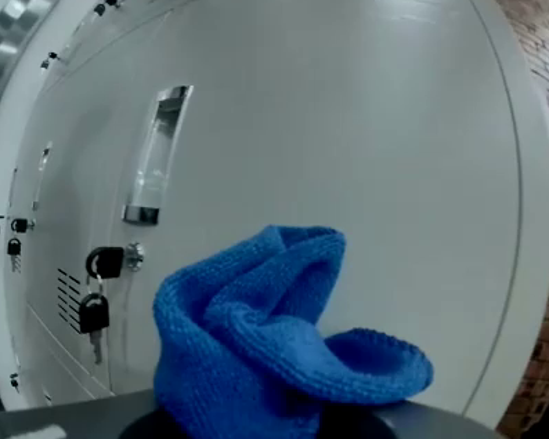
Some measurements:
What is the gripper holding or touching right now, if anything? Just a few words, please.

a blue cloth

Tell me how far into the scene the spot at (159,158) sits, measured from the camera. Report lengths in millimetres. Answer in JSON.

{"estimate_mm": 138}

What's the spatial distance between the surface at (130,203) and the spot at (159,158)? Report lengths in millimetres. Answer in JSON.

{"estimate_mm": 41}

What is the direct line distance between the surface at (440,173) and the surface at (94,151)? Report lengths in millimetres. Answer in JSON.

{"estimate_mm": 274}

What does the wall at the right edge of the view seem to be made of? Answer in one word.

Brick

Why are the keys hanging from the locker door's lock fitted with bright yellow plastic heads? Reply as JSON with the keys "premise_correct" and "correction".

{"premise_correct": false, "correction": "The key heads are black, not bright yellow."}

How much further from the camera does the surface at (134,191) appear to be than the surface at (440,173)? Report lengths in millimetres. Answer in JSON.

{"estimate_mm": 52}

